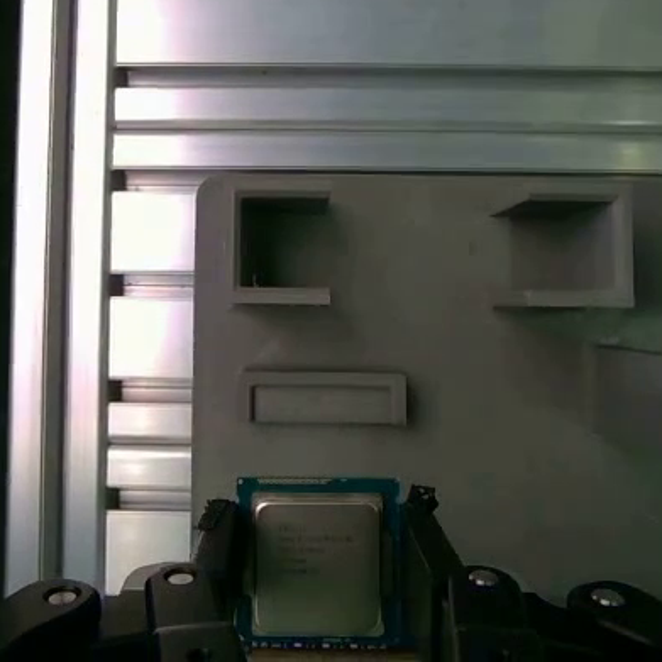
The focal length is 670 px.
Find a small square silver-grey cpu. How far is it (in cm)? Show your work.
Position in the image: (315, 542)
Endpoints: (254, 564), (380, 564)
Size in pixels = 380 − 254 = 126 px
Real size ≈ 2.8 cm
Depth = focal length × real size / size in pixels = 670 × 2.8 / 126 = 14.9 cm
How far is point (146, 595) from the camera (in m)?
0.11
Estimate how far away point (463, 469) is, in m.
0.24
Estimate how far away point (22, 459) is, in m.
0.25
